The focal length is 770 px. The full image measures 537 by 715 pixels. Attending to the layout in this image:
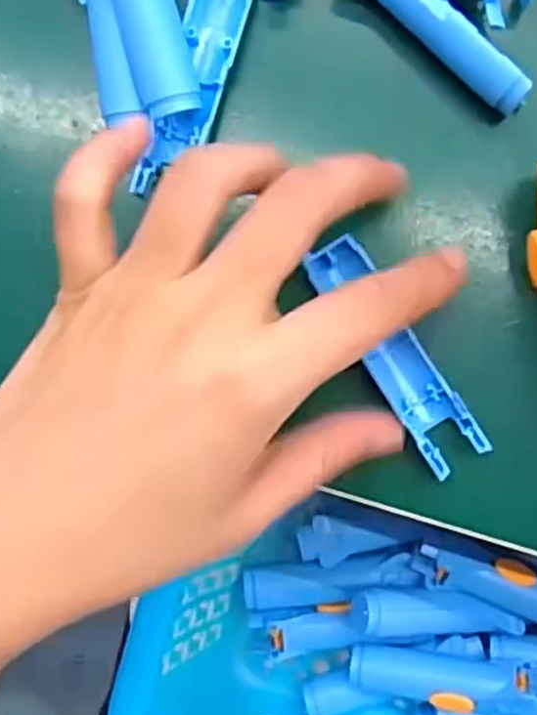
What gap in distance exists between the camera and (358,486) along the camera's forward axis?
236 mm

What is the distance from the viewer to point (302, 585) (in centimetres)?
32.1

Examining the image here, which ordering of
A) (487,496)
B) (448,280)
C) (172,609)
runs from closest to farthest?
(448,280) → (487,496) → (172,609)

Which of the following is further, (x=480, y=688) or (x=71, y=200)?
(x=480, y=688)

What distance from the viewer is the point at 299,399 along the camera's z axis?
18.8 cm

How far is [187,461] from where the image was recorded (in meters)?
0.180

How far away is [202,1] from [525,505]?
0.617ft

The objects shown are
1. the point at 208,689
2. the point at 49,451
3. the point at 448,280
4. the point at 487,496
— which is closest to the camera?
the point at 49,451

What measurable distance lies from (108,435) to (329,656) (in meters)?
0.209

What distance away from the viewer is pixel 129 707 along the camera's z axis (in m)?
0.262

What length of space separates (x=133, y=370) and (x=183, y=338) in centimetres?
1.4

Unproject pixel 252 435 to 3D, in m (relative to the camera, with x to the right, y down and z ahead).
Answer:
(-0.004, 0.019, 0.183)

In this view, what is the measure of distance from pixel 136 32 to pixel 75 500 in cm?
13.8

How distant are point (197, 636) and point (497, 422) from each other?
0.149 metres

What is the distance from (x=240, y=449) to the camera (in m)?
0.183

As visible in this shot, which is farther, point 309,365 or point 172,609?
point 172,609

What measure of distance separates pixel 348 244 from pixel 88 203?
0.079 metres

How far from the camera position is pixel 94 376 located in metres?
0.183

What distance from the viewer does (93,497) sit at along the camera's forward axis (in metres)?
0.179

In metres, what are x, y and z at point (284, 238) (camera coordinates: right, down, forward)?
(0.004, -0.030, 0.191)

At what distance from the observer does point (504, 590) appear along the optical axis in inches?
11.83

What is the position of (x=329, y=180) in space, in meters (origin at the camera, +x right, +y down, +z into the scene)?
(0.016, -0.046, 0.196)

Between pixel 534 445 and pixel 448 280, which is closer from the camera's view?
pixel 448 280
